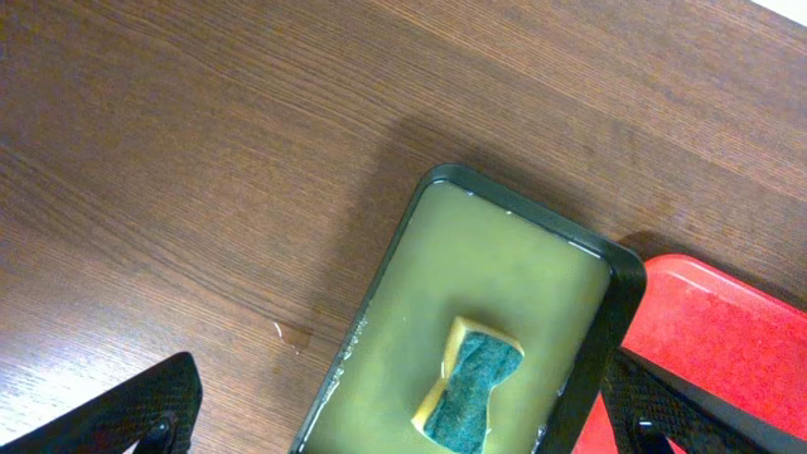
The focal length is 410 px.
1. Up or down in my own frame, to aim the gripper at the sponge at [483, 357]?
down
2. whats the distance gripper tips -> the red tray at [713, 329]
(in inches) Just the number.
14.4
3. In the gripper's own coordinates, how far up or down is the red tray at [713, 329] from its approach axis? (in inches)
6.2 down
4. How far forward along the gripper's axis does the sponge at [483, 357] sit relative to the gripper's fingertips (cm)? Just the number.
16.0
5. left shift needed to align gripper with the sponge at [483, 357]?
No.
